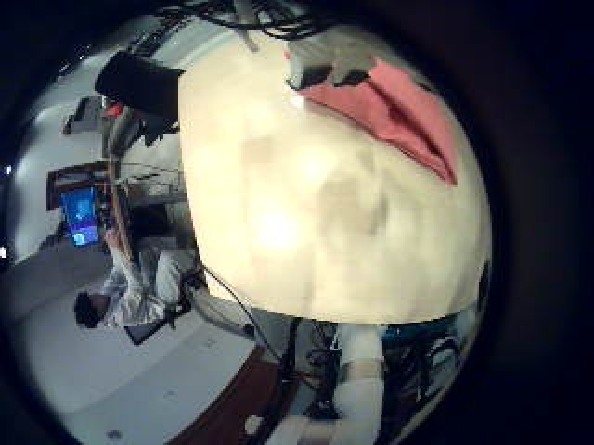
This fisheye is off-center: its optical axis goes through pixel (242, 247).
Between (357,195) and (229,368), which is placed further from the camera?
(229,368)

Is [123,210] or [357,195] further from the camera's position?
[123,210]

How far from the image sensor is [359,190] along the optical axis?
15.9 centimetres

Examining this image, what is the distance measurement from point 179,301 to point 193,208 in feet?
3.655

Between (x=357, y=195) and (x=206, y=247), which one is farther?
(x=206, y=247)

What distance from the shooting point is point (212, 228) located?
1.103 ft

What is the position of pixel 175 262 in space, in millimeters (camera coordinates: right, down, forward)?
(-487, 114, 940)

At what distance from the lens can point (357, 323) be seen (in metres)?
0.210

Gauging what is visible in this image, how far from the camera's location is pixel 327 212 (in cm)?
19.5

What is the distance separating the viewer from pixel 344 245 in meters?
0.195

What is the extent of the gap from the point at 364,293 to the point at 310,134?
0.288 m

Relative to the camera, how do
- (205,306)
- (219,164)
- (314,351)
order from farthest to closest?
1. (205,306)
2. (314,351)
3. (219,164)

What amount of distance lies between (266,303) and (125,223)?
3.176 ft

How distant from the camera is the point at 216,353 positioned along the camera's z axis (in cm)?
134.1

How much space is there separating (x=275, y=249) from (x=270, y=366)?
5.286ft

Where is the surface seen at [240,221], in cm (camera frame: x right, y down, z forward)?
(-0.5, -5.3, 28.7)

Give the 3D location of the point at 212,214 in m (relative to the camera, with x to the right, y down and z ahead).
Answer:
(-0.072, -0.078, 0.321)

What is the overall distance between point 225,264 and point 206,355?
159.2cm

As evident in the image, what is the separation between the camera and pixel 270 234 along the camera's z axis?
26.1 cm

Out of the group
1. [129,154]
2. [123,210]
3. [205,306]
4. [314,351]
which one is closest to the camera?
[314,351]

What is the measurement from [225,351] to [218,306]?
1.818 ft

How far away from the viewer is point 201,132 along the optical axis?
10.44 inches

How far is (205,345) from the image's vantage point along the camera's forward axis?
1.449m
